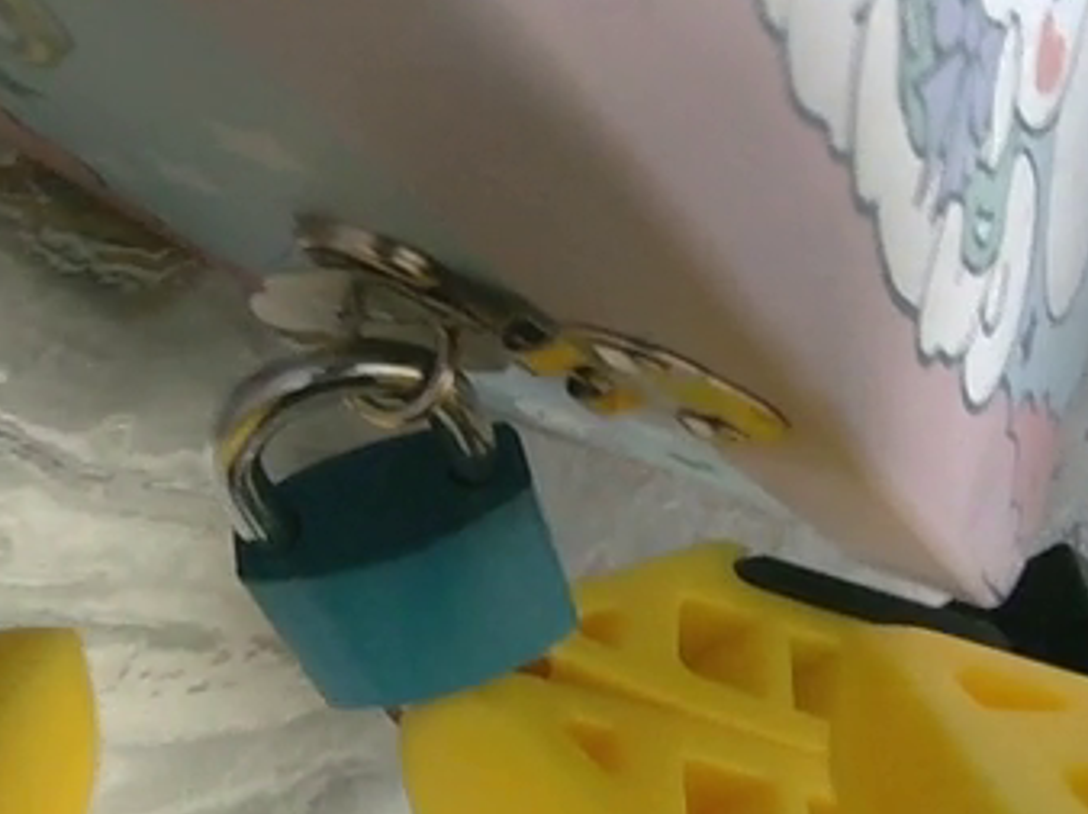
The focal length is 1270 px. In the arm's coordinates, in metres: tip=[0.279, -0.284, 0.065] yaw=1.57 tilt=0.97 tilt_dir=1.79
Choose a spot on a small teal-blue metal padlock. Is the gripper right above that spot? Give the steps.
Small teal-blue metal padlock: pixel (403, 561)
Going straight down, the gripper lands at: (282, 620)
Error right in the image ≈ 0.007 m
Error up in the image ≈ 0.006 m
Image right, in the arm's axes = (cos(yaw), sin(yaw)) = (cos(1.57), sin(1.57)) = (0.001, 1.000)
Image up, in the arm's axes = (-sin(yaw), cos(yaw)) = (-1.000, 0.001)
Move = error right × image right + error up × image up = 0.007 × (0.001, 1.000) + 0.006 × (-1.000, 0.001) = (-0.006, 0.007) m
New position = tip + move = (0.279, -0.284) + (-0.006, 0.007) = (0.273, -0.277) m
Distance to move = √((-0.006)² + 0.007²) = 0.009 m
Lined up (within 0.02 m)? 0.009 < 0.02, so yes
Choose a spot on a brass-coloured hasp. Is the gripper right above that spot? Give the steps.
Brass-coloured hasp: pixel (510, 336)
Going straight down, the gripper lands at: (282, 620)
Error right in the image ≈ 0.007 m
Error up in the image ≈ 0.027 m
Image right, in the arm's axes = (cos(yaw), sin(yaw)) = (cos(1.57), sin(1.57)) = (0.001, 1.000)
Image up, in the arm's axes = (-sin(yaw), cos(yaw)) = (-1.000, 0.001)
Move = error right × image right + error up × image up = 0.007 × (0.001, 1.000) + 0.027 × (-1.000, 0.001) = (-0.027, 0.007) m
New position = tip + move = (0.279, -0.284) + (-0.027, 0.007) = (0.252, -0.277) m
Distance to move = √((-0.027)² + 0.007²) = 0.028 m
Lined up (within 0.02 m)? 0.028 ≥ 0.02, so no
